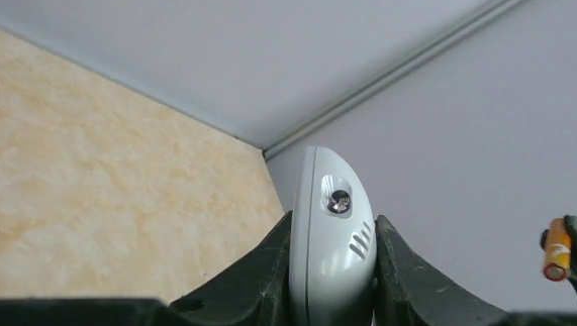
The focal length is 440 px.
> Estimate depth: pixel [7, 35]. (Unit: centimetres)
about 52.3 centimetres
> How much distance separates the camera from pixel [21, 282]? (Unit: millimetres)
about 386 millimetres
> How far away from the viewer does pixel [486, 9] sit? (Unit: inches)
about 32.2 inches
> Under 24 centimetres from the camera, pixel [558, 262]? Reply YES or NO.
YES
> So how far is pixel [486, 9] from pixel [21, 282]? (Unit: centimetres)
about 84.7 centimetres
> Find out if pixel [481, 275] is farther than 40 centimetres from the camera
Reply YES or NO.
YES
